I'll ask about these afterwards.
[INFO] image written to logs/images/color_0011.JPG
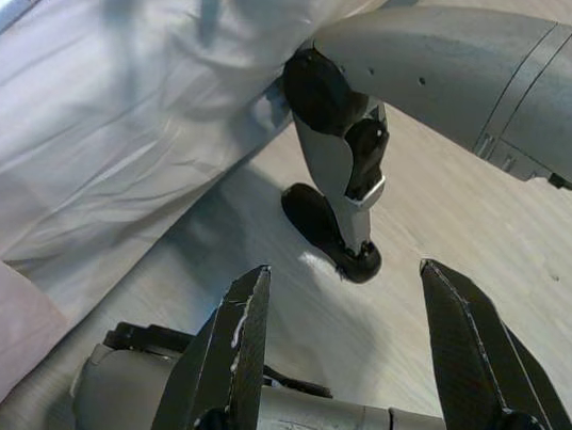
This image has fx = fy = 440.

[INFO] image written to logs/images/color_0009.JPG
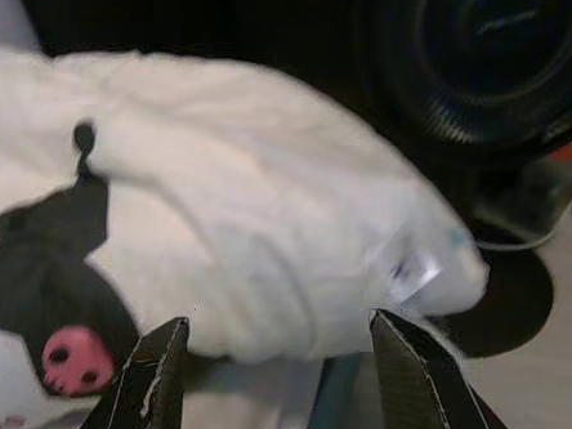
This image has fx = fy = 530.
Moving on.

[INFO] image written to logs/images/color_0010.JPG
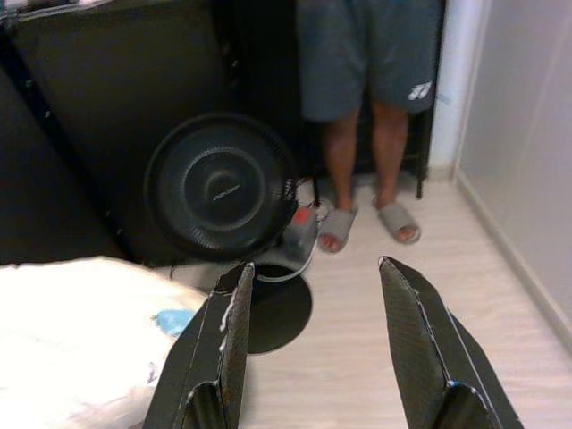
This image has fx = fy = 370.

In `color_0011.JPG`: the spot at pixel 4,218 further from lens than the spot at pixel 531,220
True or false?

False.

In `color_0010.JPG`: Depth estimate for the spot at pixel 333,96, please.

100.4 cm.

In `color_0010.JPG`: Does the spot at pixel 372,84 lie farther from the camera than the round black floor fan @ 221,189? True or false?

True.

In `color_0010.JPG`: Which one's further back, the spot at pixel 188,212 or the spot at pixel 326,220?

The spot at pixel 326,220.

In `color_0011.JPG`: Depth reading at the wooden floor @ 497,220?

73.2 cm.

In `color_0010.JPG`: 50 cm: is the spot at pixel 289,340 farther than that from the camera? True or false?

True.

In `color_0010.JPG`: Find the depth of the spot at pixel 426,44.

92.7 cm.

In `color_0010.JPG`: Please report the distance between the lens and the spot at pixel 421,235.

127.8 cm.

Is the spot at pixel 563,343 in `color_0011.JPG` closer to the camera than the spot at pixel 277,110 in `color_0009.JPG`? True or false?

False.

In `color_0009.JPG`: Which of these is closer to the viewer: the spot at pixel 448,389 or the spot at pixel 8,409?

The spot at pixel 448,389.

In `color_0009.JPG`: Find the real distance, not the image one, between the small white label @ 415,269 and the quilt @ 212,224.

12.4 cm.

